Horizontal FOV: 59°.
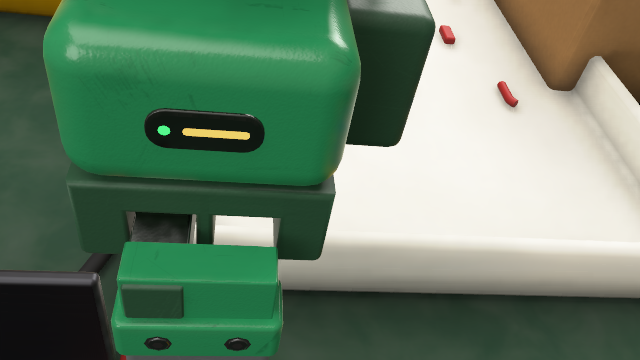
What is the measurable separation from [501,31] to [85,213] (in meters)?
0.751

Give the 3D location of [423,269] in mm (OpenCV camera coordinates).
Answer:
(76, 66, 417)

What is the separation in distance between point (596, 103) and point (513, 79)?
9.6 cm

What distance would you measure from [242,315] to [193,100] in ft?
0.141

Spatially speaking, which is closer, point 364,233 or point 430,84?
point 364,233

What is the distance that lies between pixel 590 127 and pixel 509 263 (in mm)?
290

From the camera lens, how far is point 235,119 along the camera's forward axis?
3.57 inches

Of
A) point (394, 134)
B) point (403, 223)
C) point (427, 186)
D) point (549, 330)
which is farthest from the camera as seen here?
point (427, 186)

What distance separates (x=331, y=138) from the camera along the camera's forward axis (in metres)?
0.097

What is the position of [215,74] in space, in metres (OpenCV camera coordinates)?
(-0.016, -0.016, 0.086)

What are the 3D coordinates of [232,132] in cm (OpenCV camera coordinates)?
(-1.4, -0.8, 9.2)

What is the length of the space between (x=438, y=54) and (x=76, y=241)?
46.9 cm

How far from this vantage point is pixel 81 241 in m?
0.110

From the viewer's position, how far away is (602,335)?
439 millimetres

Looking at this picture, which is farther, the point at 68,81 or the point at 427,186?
the point at 427,186

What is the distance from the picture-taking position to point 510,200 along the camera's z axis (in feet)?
1.712

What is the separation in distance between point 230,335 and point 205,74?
0.051 metres

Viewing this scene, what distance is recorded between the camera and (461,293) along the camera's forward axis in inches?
17.47

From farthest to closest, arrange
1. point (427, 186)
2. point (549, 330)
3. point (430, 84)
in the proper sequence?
point (430, 84)
point (427, 186)
point (549, 330)

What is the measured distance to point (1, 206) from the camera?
444mm

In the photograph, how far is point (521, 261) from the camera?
0.419m

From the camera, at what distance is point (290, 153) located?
0.320ft

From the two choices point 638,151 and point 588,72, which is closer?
point 638,151
